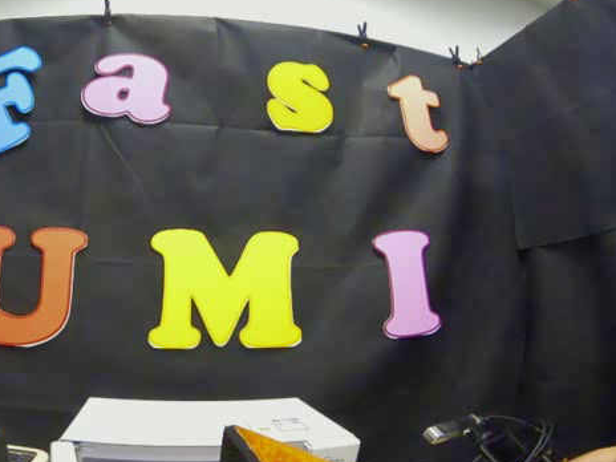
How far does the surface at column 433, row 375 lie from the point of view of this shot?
About 1000 mm.
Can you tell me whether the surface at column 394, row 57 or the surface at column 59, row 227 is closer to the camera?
The nearer one is the surface at column 59, row 227.
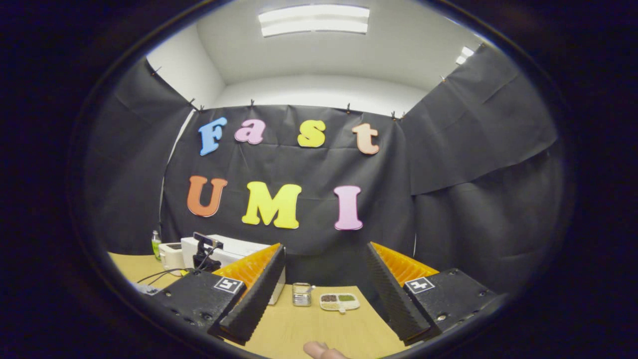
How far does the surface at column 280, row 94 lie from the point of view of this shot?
About 1788 mm.
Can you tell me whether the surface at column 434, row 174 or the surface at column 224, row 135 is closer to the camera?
The nearer one is the surface at column 434, row 174.
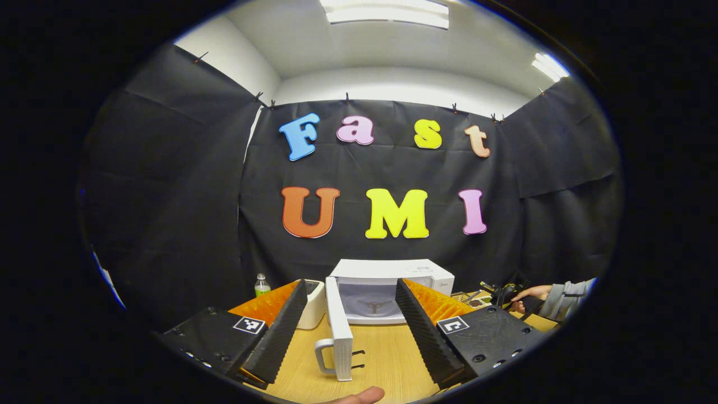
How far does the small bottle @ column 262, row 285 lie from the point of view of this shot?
About 496 mm.
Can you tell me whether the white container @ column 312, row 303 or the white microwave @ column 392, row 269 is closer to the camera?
The nearer one is the white container.
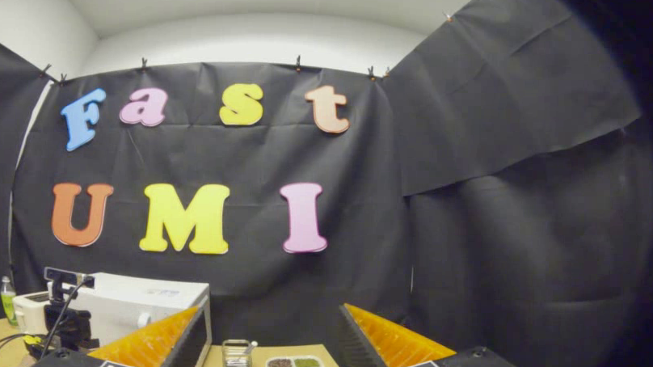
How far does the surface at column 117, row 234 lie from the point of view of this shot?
About 786 mm.
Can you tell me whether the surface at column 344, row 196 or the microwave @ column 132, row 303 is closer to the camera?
The nearer one is the microwave @ column 132, row 303.
